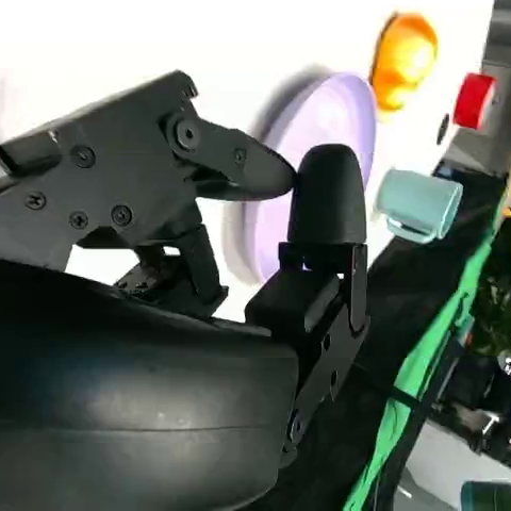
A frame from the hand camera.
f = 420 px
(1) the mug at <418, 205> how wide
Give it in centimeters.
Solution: 11.5
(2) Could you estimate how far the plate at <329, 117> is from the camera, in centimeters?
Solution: 37.0
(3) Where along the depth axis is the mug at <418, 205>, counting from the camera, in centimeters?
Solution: 54.7
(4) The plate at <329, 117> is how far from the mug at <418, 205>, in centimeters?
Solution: 22.6
